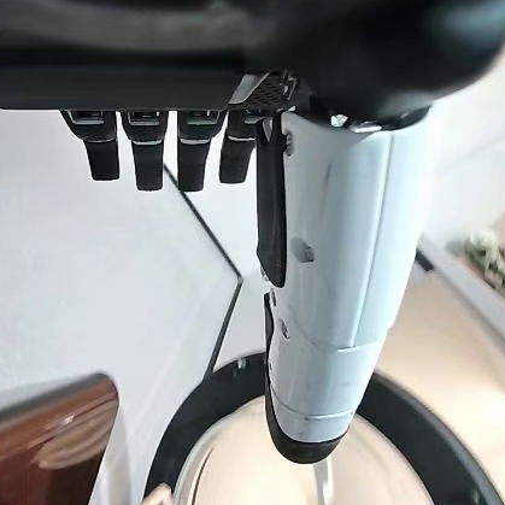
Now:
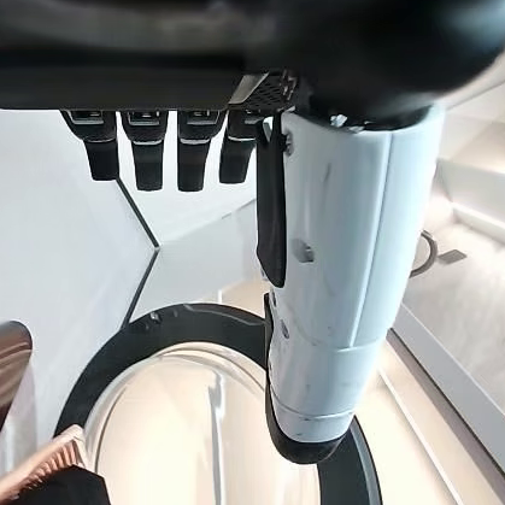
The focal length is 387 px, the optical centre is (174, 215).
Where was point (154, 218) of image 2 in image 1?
[233, 245]
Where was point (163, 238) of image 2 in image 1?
[245, 267]
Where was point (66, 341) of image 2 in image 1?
[155, 382]
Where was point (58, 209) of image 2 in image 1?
[139, 248]
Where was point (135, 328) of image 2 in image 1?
[222, 376]
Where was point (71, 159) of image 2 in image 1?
[149, 199]
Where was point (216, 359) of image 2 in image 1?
hidden
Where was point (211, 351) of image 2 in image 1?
hidden
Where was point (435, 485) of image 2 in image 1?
out of view
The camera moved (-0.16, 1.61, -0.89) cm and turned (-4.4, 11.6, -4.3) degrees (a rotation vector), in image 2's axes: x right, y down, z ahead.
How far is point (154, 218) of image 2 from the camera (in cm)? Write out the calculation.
In image 1: (233, 245)
Lens distortion: small
With the camera's turn undone = (233, 245) rotated by (4.4, -11.6, 4.3) degrees = (153, 216)
Shift in y = 216 − 218 = -2 px, too small to triangulate
Estimated depth ≈ 191.7 cm
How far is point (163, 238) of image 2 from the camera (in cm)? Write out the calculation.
In image 1: (245, 267)
Lens distortion: small
With the camera's turn undone = (245, 267) rotated by (4.4, -11.6, 4.3) degrees = (163, 239)
Shift in y = 239 − 238 = 1 px, too small to triangulate
Estimated depth ≈ 194.2 cm
